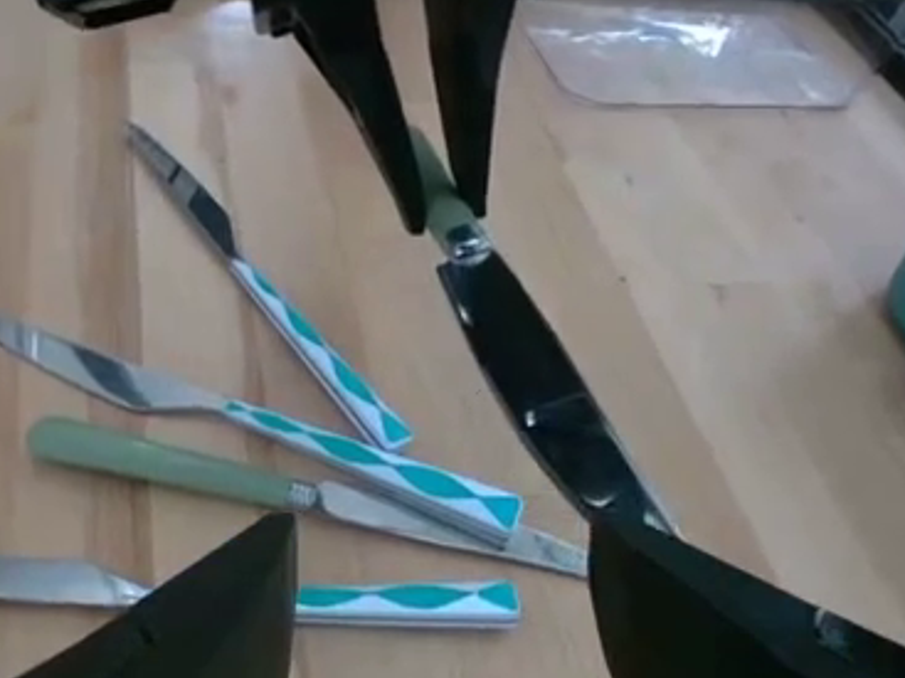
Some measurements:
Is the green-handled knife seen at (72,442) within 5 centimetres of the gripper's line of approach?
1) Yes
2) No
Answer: 2)
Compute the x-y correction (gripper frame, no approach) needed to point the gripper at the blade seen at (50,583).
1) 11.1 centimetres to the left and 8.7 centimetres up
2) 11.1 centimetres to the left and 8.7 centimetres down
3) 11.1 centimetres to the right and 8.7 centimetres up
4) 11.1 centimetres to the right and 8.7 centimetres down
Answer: 2)
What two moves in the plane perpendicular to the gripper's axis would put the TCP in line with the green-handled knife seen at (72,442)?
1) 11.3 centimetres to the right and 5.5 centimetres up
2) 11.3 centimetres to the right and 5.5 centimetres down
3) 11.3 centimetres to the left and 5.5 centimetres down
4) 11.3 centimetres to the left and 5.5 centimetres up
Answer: 3)
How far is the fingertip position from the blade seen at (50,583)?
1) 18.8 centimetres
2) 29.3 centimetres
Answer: 1)
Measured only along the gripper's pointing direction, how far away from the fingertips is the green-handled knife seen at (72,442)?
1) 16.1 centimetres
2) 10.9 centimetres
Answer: 1)
